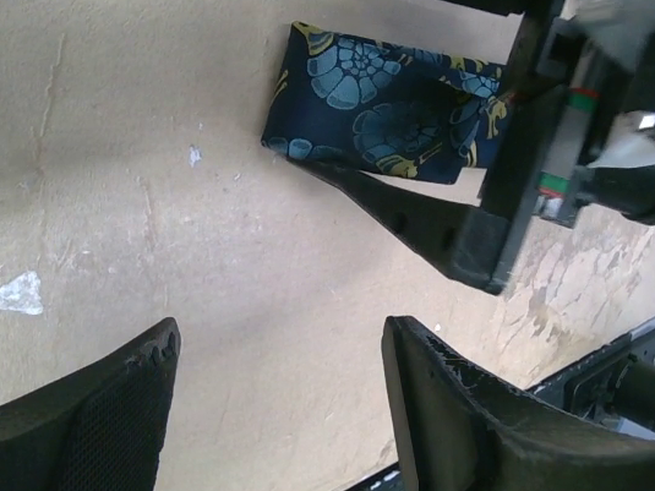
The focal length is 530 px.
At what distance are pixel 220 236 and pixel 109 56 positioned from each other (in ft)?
0.285

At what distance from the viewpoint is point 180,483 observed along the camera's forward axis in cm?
26.2

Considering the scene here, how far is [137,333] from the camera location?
0.226 metres

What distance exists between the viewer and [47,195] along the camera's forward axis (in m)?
0.189

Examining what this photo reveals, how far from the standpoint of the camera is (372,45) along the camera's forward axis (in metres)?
0.199

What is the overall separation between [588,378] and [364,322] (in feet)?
1.021

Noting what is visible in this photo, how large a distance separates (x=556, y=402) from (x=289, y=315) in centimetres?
34.0

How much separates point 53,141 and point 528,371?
0.410 meters

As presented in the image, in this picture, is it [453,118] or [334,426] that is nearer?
[453,118]

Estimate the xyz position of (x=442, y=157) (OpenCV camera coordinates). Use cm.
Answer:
(5.2, -4.0, 23.8)

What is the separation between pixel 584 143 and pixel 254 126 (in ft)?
0.452

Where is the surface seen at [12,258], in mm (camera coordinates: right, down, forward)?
(-114, 5, 188)

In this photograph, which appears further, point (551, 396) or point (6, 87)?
point (551, 396)

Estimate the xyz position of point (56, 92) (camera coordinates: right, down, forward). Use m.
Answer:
(-0.096, -0.054, 0.182)

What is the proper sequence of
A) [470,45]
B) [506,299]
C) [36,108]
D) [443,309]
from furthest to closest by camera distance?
[506,299], [443,309], [470,45], [36,108]

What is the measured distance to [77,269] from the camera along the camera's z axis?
0.666 ft

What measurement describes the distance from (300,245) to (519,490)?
0.683 feet

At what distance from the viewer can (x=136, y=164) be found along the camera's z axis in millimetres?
206

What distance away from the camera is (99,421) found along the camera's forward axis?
0.296 feet

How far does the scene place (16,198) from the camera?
0.601 feet

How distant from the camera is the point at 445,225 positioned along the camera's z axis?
6.30 inches

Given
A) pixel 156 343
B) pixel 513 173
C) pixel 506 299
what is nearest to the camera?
pixel 156 343
